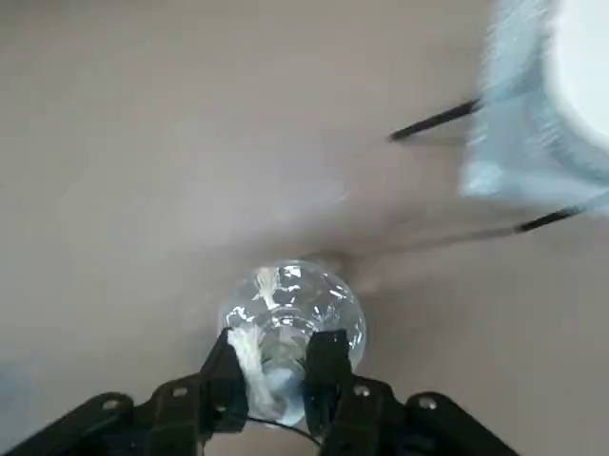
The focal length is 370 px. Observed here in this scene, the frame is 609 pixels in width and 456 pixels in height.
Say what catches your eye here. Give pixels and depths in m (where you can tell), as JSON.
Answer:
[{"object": "glass alcohol lamp", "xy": [296, 309]}, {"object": "legs", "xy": [436, 120], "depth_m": 0.211}]

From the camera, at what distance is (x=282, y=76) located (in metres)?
0.261

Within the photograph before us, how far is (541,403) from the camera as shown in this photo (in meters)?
0.267

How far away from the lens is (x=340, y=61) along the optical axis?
0.854 feet

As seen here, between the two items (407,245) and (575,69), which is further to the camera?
(407,245)

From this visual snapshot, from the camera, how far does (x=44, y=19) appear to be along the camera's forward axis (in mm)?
259

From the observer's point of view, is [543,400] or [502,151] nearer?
[502,151]

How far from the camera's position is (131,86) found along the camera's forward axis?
26.1 centimetres

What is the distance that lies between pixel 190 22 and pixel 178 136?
0.081 m

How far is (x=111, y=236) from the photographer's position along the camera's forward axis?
0.866 ft

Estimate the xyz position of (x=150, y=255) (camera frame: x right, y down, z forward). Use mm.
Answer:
(-113, 17, 264)

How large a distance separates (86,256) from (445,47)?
0.299 meters

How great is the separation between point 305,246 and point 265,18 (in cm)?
16.5

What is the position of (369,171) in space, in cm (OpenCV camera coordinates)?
(4.4, -4.3, 26.3)

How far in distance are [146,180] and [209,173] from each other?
4.6 cm

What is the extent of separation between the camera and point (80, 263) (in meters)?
0.265

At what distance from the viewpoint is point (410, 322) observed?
0.266 m
